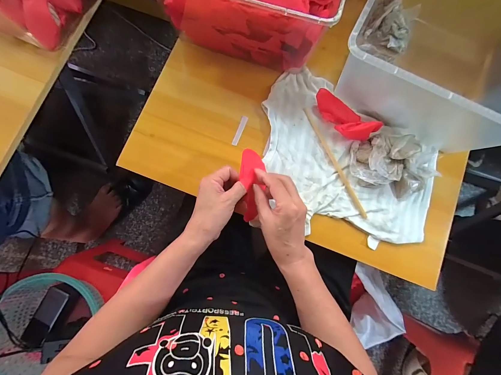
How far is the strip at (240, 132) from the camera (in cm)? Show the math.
Edges: (245, 116), (233, 145)
Actual size ≈ 6.0 cm
Apparent size = sqrt((245 - 233)^2 + (145 - 116)^2) = 31 px
Focal length ≈ 240 px
Depth = focal length * actual size / apparent size = 240 * 6.0 / 31 = 46.5 cm
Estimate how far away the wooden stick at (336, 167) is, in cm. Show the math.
Edges: (305, 108), (365, 219)
Actual size ≈ 22.8 cm
Apparent size = sqrt((365 - 305)^2 + (219 - 108)^2) = 126 px
Depth = focal length * actual size / apparent size = 240 * 22.8 / 126 = 43.4 cm
